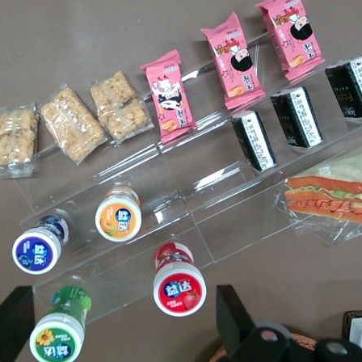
Prompt: With respect to the gripper, is the green gum at x=59, y=330 located on the left or on the right? Reply in plain English.
Response: To grasp the green gum at x=59, y=330, the jaws have to slide left.

Prompt: What's the approach-axis offset to the green gum at x=59, y=330 from the fingertips? Reply in plain English.
Response: The axial distance from the jaws to the green gum at x=59, y=330 is 15.5 centimeters.

